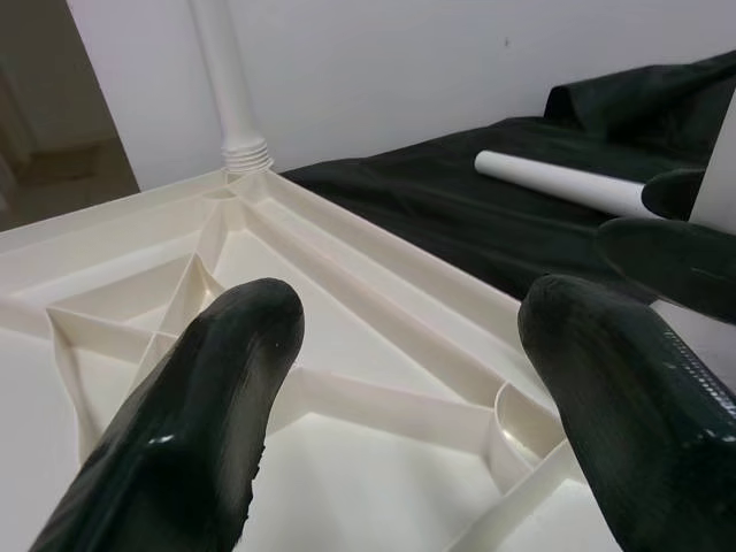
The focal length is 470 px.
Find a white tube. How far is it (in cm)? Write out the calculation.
Pixel: (614, 196)
Edges: (564, 198), (570, 169)
Size in the image = √((570 − 564)² + (198 − 169)²) = 30 px
Real size ≈ 2.9 cm
Distance from the camera = focal length × real size / size in the image = 470 × 2.9 / 30 = 45.4 cm
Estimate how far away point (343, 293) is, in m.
0.355
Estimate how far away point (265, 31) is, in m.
0.485
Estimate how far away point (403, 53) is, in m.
0.565
